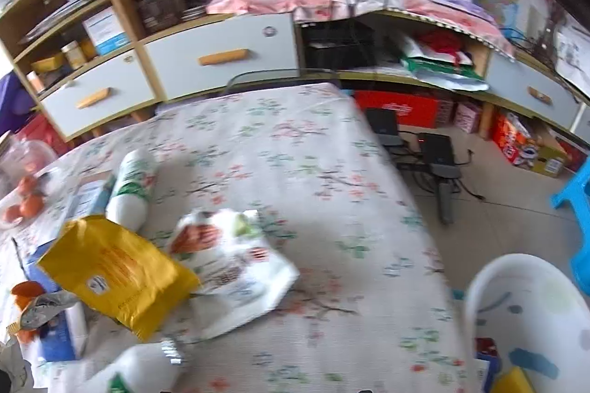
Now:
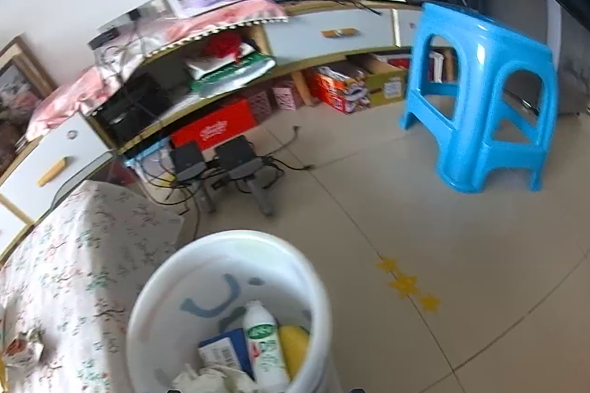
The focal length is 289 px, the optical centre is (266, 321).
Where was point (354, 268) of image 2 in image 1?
hidden
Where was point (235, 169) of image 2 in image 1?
[436, 165]
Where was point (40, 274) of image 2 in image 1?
[266, 150]
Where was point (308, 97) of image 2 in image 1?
[485, 129]
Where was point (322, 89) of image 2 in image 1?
[500, 130]
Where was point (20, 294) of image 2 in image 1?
[205, 158]
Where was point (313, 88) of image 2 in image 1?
[492, 125]
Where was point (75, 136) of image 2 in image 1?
[271, 35]
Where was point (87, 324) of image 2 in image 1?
[417, 272]
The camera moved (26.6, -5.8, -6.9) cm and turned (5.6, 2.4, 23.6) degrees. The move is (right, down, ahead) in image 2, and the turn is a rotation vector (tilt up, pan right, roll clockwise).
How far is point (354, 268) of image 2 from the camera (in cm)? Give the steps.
Same point in image 1: hidden, so can't triangulate
Estimated depth ≈ 55.2 cm
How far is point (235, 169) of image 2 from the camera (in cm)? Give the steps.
Same point in image 1: (436, 165)
Lens distortion: too large to triangulate
Estimated depth ≈ 59.9 cm
